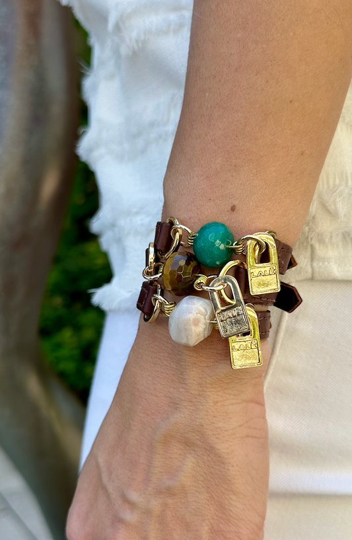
Hey, how wide's the green turquoise bead located at (213,244)?
=> 0.8 in
How wide is the tiger eye bead located at (180,273) where the fingers would close on it?
=> 0.8 in
What's the span of the gold padlock charm located at (263,270) along its longest direction?
[A] 1.9 in
[B] 3.5 in
[C] 1.0 in
=> [C]
Is the white agate stone located at (191,320) more than 0.3 in in width?
[A] Yes
[B] No
=> [A]
What's the depth of the green turquoise bead located at (213,244) in this frame?
[A] 3.1 in
[B] 9.6 in
[C] 5.4 in
=> [B]
open gripper how much for the gold padlock charm located at (263,270)?
=> 0.5 in
